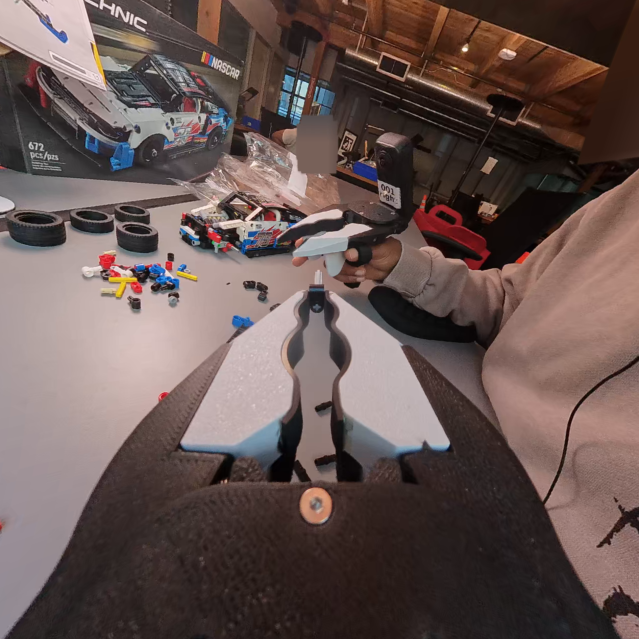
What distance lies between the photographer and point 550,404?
0.815ft

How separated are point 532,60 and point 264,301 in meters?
6.50

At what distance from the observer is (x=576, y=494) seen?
192 millimetres

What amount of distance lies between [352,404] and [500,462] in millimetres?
35

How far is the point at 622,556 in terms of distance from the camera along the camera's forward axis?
0.16m

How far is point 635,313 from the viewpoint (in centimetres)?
22.5

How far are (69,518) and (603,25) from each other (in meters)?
4.89

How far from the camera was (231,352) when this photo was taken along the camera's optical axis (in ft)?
0.30

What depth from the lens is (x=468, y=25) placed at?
13.518ft

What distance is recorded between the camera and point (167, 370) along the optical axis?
0.21 m

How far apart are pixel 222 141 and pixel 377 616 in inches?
30.80

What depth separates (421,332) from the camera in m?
0.39

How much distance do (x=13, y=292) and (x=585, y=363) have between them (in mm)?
491

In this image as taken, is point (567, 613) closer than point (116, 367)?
Yes

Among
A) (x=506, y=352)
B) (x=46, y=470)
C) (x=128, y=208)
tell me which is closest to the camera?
(x=46, y=470)

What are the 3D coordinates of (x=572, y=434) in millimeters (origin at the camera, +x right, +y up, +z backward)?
(200, -90, -216)

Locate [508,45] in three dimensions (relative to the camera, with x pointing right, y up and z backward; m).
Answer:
(2.836, 4.108, -4.099)

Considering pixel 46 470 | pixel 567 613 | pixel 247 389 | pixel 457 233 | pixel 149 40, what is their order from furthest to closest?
1. pixel 457 233
2. pixel 149 40
3. pixel 46 470
4. pixel 247 389
5. pixel 567 613

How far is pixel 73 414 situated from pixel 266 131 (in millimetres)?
3783

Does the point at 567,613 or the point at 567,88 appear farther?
the point at 567,88

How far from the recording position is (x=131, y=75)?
43.8 centimetres

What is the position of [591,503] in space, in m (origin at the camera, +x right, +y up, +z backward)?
(0.182, -0.123, -0.183)
